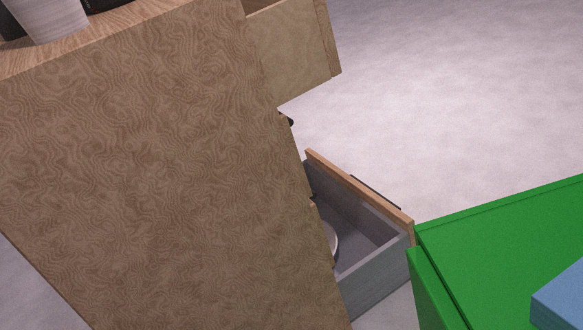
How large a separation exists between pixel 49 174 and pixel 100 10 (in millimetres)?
184

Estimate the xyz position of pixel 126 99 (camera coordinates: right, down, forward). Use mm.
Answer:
(-128, -51, 323)

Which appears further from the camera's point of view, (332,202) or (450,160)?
(450,160)

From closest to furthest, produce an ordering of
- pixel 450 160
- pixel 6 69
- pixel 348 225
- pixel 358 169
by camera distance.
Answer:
1. pixel 6 69
2. pixel 348 225
3. pixel 450 160
4. pixel 358 169

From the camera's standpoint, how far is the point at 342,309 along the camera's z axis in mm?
561

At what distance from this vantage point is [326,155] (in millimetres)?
984

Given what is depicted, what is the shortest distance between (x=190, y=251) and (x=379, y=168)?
567 millimetres

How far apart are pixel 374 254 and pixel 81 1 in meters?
0.46

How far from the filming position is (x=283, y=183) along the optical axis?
0.43m

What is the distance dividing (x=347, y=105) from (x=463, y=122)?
1.060ft

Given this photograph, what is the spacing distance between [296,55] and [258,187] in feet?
0.44

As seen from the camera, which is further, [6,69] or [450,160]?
[450,160]

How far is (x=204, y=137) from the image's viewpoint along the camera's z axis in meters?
0.37

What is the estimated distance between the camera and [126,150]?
33.9 cm

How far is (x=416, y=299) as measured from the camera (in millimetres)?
336

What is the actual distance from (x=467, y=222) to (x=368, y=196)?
348 mm

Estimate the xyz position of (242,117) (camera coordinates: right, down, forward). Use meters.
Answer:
(-0.045, -0.043, 0.377)

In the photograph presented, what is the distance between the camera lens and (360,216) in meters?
0.70

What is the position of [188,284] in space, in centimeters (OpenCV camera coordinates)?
(-10.5, 12.1, 42.1)

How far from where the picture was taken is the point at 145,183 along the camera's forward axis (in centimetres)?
35.7

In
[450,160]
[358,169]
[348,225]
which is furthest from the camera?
[358,169]

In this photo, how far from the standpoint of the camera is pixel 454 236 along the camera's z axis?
29.6 centimetres
